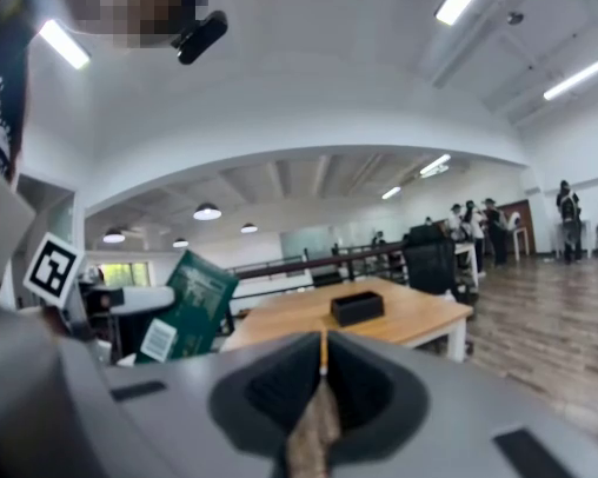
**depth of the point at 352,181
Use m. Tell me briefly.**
The point at 352,181 is at a depth of 6.46 m.

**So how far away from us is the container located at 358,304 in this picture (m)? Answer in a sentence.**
In this image, the depth of the container located at 358,304 is roughly 0.67 m.

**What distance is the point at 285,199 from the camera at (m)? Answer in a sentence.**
The picture puts the point at 285,199 at a depth of 7.48 m.

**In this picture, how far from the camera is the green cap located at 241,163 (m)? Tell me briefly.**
I can't spot any green cap.

